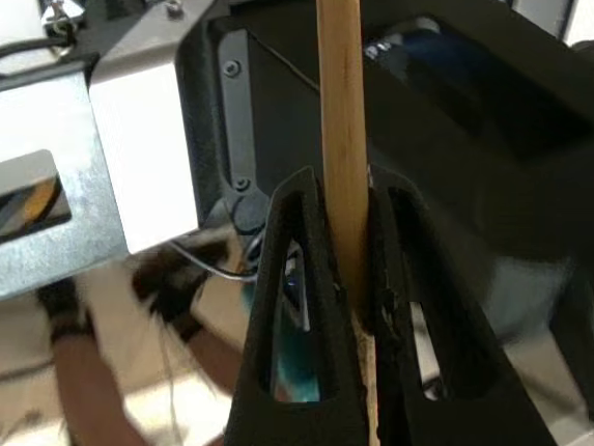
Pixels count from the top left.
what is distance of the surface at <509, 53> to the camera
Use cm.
about 36.0 cm
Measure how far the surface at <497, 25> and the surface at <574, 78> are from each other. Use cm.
about 6.3 cm
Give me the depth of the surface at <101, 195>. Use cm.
about 40.7 cm
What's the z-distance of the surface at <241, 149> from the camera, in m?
about 0.433 m
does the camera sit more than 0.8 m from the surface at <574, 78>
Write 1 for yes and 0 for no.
0
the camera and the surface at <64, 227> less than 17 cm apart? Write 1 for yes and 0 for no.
0
